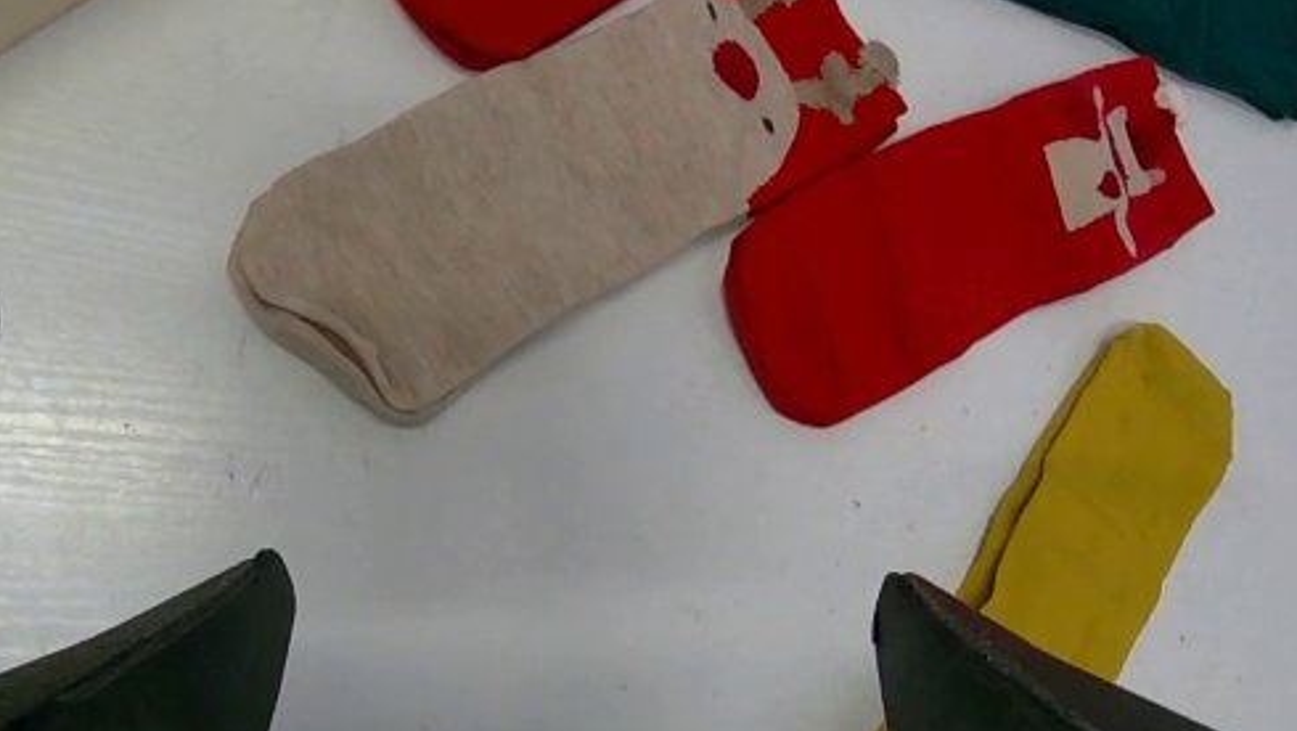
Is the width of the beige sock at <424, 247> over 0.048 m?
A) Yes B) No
A)
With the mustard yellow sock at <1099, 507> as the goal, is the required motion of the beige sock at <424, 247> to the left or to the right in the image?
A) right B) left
A)
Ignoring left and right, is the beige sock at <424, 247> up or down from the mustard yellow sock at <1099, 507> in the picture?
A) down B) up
B)
